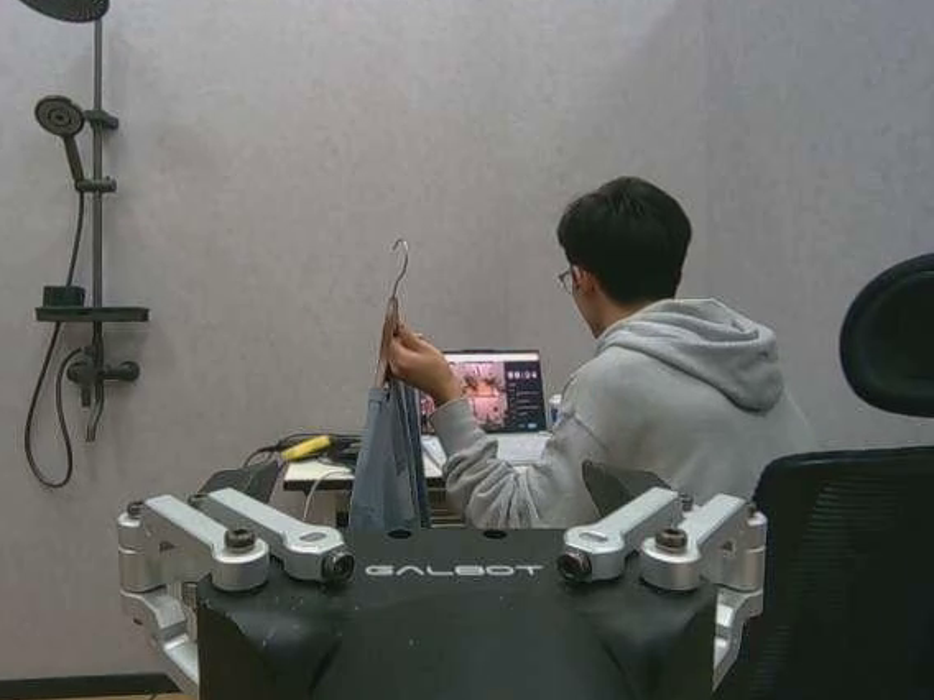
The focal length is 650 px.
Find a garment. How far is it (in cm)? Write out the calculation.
Location: (679, 398)
Edge pixels: (450, 499), (777, 370)
Size in the image = √((777 − 450)² + (499 − 370)²) = 352 px
Actual size ≈ 47.6 cm
Depth = focal length × actual size / size in the image = 650 × 47.6 / 352 = 87.9 cm
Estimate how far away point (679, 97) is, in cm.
196.1
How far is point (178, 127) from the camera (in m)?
1.859
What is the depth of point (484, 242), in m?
1.923
